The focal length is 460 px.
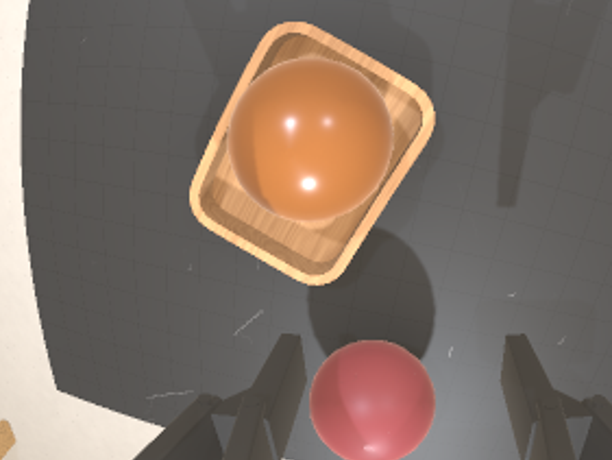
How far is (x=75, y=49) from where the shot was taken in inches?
7.72

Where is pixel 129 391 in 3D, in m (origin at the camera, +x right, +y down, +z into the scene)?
(-0.114, 0.096, 0.261)

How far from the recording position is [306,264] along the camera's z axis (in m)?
0.20

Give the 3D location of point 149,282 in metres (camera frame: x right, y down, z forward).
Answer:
(-0.083, 0.025, 0.229)

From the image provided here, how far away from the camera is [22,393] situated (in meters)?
1.77

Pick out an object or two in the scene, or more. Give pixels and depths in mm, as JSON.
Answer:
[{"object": "ball", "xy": [310, 140], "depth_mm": 128}, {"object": "tray", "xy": [325, 238], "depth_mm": 197}]

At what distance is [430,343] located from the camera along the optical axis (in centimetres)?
20.7

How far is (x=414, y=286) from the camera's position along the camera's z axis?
199 millimetres

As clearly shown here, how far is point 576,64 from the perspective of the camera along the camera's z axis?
0.15 m

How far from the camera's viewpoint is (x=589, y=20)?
145 mm

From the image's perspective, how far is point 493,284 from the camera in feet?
0.62
